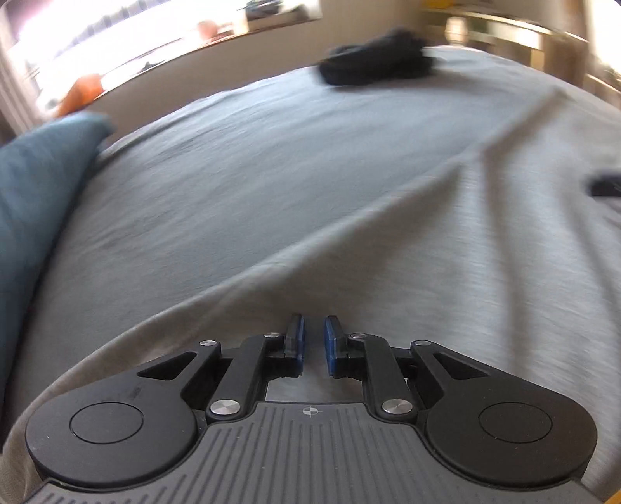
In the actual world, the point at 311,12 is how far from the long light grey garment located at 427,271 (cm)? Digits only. 156.0
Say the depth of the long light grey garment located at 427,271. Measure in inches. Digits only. 7.1
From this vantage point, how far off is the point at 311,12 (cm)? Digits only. 110.7
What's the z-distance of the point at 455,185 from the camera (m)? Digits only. 0.241
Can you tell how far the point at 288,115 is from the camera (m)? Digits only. 0.434
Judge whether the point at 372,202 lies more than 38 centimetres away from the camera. no
